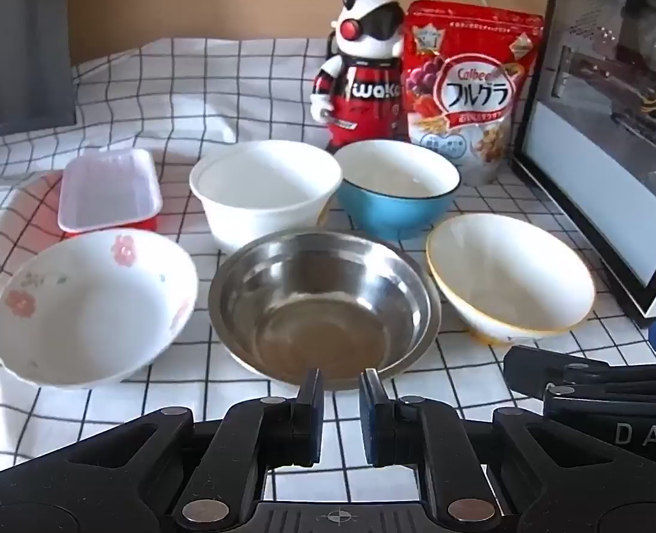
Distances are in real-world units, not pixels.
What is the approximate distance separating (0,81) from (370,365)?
1.841ft

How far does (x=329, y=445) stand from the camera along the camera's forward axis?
292 mm

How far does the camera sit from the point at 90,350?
0.331 metres

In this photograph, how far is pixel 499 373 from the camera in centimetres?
34.5

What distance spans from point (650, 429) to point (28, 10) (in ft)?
2.137

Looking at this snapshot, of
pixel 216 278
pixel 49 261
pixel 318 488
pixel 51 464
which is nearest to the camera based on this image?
pixel 51 464

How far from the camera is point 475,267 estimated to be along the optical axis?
397 mm

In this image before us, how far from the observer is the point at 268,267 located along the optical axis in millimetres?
373

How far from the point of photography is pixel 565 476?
0.059 meters

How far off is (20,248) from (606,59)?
69.3 centimetres

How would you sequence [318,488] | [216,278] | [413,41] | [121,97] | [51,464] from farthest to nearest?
[121,97]
[413,41]
[216,278]
[318,488]
[51,464]

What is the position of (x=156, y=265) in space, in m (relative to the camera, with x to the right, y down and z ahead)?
(-0.156, -0.001, 0.390)

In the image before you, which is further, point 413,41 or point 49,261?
point 413,41

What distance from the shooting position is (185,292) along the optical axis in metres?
0.350

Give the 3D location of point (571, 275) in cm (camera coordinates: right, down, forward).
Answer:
(21.6, 0.8, 36.0)

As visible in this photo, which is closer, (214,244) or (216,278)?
(216,278)

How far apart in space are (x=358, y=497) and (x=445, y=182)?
0.338m

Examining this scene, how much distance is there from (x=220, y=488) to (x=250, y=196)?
1.354 feet

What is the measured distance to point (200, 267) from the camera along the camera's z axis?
1.396ft

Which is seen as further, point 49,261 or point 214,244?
point 214,244

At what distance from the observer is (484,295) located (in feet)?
1.291

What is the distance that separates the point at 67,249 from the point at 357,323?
28.2 centimetres

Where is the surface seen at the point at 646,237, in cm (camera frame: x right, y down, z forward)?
(32.5, -3.0, 37.9)
